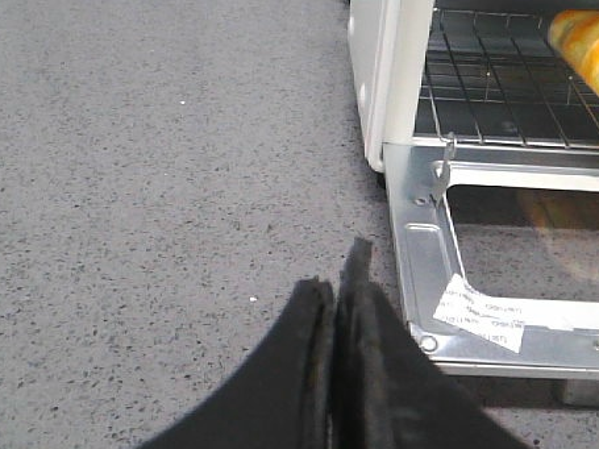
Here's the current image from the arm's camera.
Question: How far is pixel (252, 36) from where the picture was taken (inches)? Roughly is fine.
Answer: 24 in.

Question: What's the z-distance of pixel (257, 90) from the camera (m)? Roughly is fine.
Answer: 0.52 m.

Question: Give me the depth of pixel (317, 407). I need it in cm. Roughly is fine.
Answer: 8 cm.

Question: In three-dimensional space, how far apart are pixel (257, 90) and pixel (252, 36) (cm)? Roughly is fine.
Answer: 12 cm.

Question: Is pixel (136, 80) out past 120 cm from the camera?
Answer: No.

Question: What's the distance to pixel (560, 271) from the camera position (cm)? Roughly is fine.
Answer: 36 cm.

